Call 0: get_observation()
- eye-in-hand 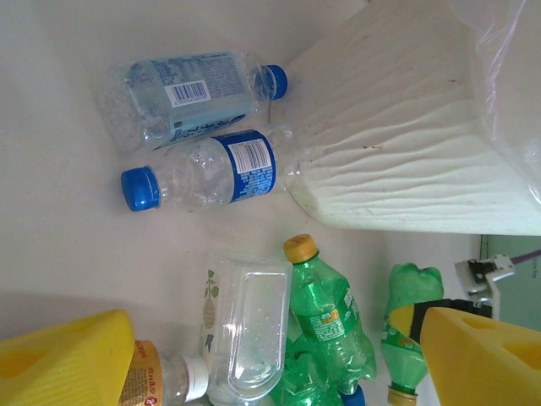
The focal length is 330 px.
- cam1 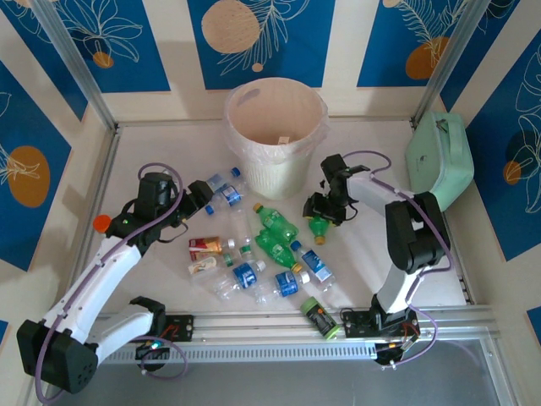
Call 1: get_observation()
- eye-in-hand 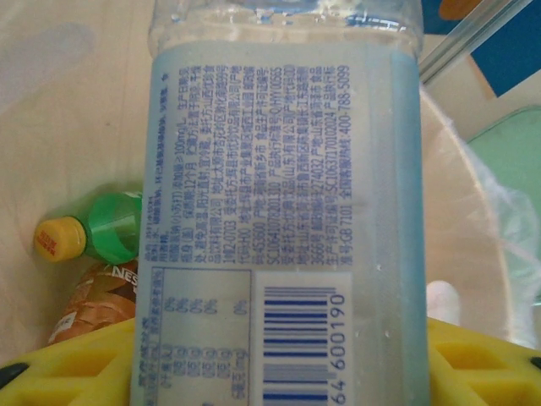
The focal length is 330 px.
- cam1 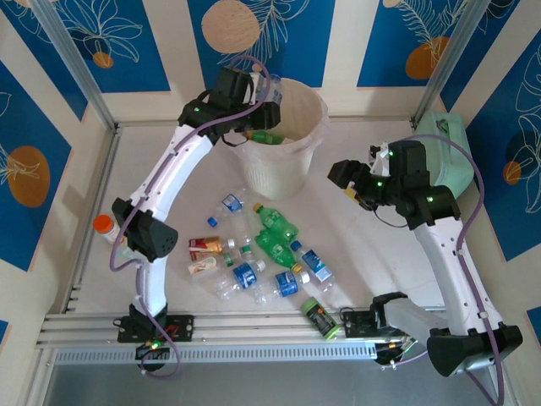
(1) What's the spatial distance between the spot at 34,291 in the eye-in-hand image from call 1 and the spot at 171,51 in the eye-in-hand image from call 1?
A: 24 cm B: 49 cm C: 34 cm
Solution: A
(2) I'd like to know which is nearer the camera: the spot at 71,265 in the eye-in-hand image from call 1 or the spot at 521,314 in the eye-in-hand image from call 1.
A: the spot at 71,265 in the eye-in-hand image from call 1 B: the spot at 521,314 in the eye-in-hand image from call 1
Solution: B
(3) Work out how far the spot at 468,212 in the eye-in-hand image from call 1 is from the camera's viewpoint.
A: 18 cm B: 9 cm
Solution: A
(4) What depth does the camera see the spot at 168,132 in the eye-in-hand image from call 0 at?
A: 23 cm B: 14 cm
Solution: A
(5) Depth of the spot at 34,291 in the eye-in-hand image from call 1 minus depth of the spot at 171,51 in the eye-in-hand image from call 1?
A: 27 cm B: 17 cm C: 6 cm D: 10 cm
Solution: B
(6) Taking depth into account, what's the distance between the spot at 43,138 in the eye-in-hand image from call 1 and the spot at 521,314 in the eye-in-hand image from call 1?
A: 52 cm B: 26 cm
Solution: B
